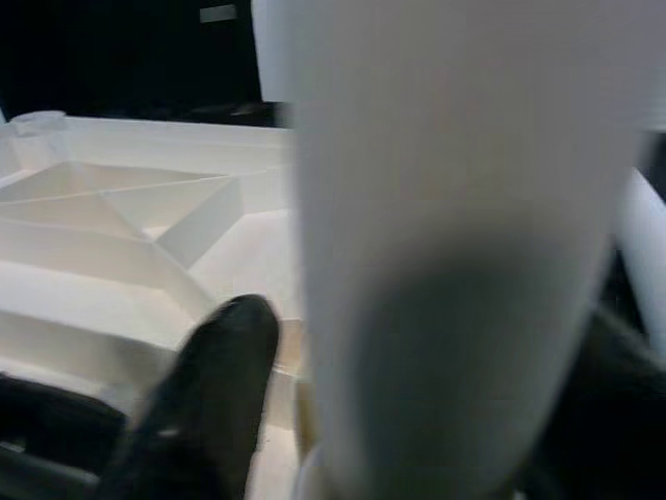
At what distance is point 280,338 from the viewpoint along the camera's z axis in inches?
3.56

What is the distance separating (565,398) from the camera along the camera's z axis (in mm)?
60

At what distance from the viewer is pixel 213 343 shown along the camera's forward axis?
0.237 ft

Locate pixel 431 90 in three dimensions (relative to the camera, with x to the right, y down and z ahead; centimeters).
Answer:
(1.3, -2.1, 5.7)

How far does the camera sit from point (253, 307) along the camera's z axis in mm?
86

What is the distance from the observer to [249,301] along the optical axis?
8.9 centimetres

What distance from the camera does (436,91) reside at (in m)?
0.057

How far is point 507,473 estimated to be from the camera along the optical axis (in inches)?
2.49

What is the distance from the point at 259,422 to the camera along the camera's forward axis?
7.4 cm

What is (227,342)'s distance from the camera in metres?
0.074
